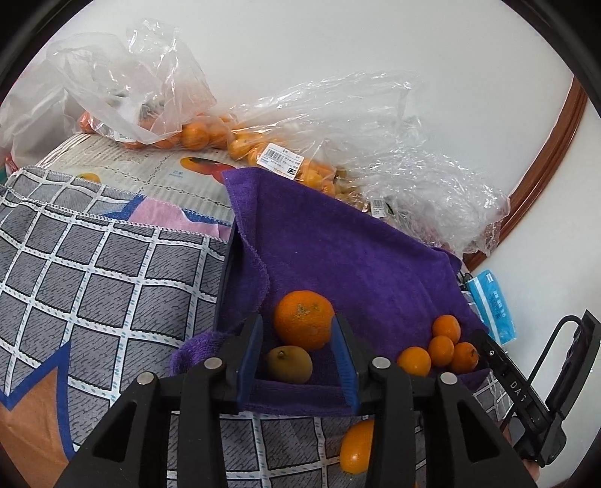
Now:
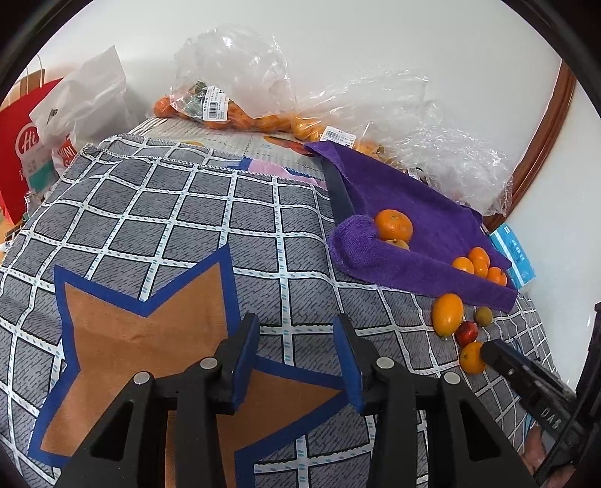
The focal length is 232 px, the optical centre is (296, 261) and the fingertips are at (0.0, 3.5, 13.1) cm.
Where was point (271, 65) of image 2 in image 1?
[172, 70]
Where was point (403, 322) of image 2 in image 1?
[286, 461]
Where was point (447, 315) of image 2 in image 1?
[353, 453]
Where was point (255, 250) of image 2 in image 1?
[94, 353]
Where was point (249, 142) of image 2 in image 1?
[157, 168]
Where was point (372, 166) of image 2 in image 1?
[312, 205]
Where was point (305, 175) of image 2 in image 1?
[208, 219]
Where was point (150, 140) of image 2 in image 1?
[49, 174]
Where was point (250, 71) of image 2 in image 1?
[151, 79]
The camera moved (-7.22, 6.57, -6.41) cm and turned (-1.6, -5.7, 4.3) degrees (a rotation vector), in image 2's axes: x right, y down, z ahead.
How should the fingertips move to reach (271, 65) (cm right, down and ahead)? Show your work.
In image 1: (172, 70)
Lens distortion: too large to triangulate
Depth by eye ≈ 18.6 cm
Right of the camera ≈ -2.7 cm
Down from the camera ≈ -21.5 cm
Offset = (right, down, depth) - fingertips = (-2.7, -21.5, 18.6) - (0.0, 3.5, 13.1) = (-2.7, -25.0, 5.5) cm
Would the fingertips close on that exact spot? no
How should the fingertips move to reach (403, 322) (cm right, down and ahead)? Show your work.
In image 1: (286, 461)
Lens distortion: too large to triangulate
Depth by eye ≈ 16.5 cm
Right of the camera ≈ 8.5 cm
Down from the camera ≈ 4.9 cm
Offset = (right, down, depth) - fingertips = (8.5, 4.9, 16.5) - (0.0, 3.5, 13.1) = (8.5, 1.4, 3.4) cm
Would the fingertips close on that exact spot? no
